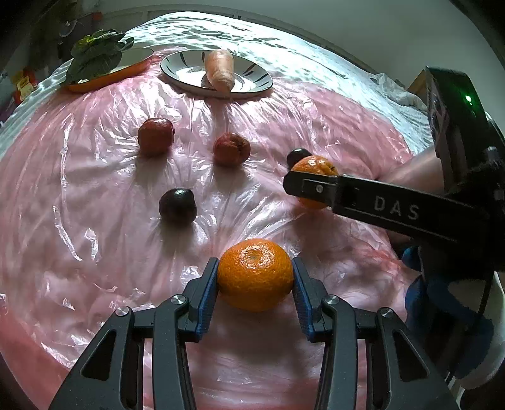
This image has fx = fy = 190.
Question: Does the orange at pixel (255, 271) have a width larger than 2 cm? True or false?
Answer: true

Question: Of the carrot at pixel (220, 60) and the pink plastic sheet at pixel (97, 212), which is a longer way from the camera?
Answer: Of the carrot at pixel (220, 60) and the pink plastic sheet at pixel (97, 212), the one sitting further away is the carrot.

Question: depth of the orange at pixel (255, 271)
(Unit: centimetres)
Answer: Measured from the camera, the orange at pixel (255, 271) is 9.9 cm away.

